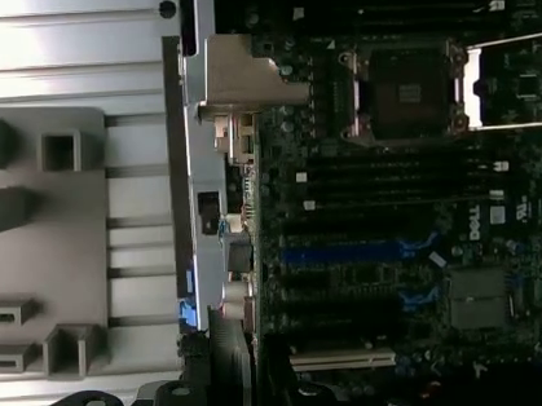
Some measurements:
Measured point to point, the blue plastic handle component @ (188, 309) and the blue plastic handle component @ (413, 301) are 20 cm apart.
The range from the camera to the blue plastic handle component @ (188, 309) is 27 cm.
